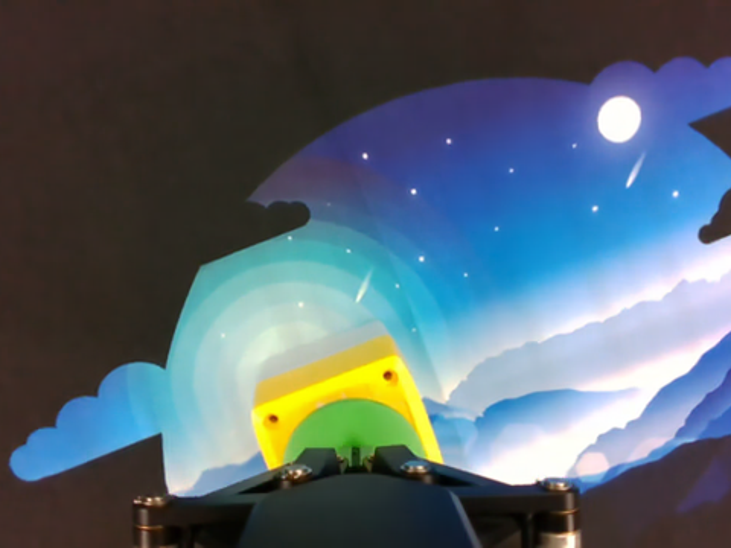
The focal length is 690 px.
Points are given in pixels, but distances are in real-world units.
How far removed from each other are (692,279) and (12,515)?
1.238ft

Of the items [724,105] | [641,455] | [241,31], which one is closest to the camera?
[241,31]

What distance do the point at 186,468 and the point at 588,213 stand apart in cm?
24.7

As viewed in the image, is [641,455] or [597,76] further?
[641,455]

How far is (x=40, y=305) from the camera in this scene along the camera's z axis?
33.9cm

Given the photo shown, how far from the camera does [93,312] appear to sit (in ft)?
1.121

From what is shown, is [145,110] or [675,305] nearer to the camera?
[145,110]

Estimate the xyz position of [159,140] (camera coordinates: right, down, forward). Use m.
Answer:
(-0.099, -0.064, 0.330)

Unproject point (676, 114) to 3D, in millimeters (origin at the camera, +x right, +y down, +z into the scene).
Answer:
(157, -80, 350)

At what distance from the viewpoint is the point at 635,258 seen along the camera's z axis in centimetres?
36.2

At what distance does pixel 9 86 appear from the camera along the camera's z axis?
32.0 centimetres

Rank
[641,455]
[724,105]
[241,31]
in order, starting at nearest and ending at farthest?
[241,31] < [724,105] < [641,455]

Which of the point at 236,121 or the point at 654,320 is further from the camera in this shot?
the point at 654,320

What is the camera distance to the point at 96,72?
0.322 meters

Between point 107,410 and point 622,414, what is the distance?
0.274 metres

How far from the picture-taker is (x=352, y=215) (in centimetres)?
34.5

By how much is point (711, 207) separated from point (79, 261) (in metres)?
0.322

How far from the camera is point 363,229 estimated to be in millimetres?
346

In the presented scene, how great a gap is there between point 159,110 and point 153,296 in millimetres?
90

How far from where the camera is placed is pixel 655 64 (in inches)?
13.57

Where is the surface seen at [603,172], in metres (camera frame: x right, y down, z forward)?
(0.121, -0.051, 0.352)

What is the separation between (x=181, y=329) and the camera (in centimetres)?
34.7
